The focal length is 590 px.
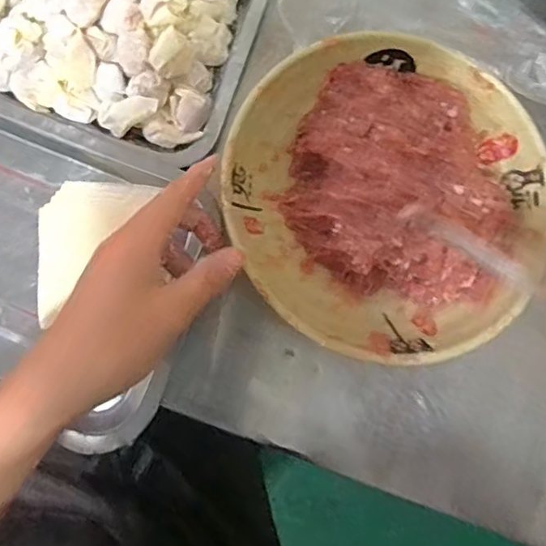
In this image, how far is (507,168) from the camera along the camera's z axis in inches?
15.29

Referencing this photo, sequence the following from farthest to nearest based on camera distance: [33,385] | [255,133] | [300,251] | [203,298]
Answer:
[300,251]
[255,133]
[203,298]
[33,385]

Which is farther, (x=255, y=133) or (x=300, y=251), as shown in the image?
(x=300, y=251)

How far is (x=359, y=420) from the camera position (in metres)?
0.416

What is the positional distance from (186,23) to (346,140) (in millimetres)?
143

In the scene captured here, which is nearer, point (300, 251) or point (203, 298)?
point (203, 298)

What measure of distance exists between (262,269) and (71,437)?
6.31 inches

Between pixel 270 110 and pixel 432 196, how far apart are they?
11.0 cm

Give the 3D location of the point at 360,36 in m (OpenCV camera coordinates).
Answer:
(0.055, -0.150, 0.359)

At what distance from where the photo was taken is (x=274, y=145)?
0.378m

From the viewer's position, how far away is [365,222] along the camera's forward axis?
0.380 meters

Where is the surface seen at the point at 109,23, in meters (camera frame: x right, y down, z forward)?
(-0.115, -0.176, 0.379)

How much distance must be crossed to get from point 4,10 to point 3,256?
0.172 metres

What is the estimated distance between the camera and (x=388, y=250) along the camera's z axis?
0.378 meters

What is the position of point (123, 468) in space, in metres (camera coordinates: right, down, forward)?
(-0.127, 0.155, 0.515)

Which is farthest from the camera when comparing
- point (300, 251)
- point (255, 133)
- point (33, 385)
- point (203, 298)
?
point (300, 251)

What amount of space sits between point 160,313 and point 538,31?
0.338m

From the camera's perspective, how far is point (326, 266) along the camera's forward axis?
398 millimetres

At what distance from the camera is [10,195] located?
0.387 m

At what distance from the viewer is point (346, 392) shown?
417 mm

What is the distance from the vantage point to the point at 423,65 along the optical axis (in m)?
0.376

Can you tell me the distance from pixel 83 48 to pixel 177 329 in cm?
20.0
